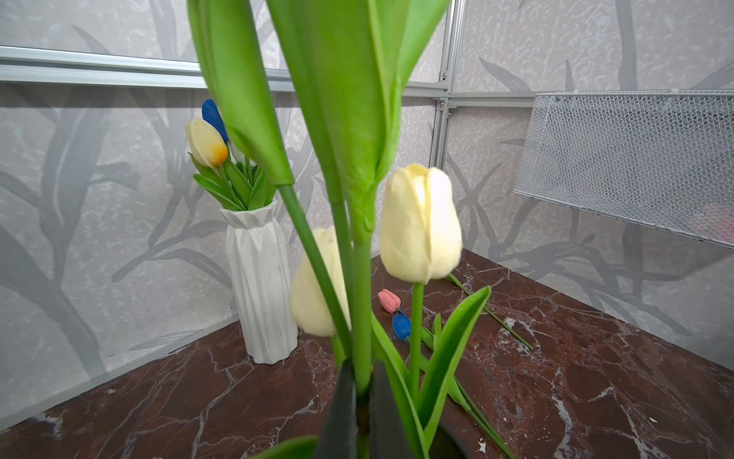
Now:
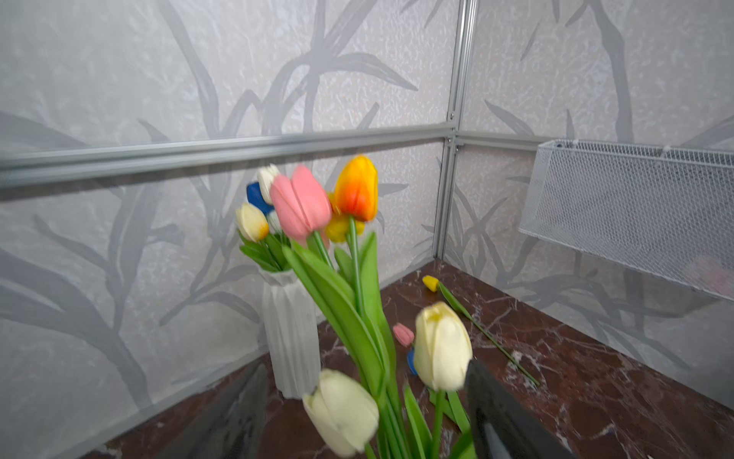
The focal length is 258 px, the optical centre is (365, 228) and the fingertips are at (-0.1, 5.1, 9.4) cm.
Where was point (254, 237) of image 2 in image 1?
[209, 161]
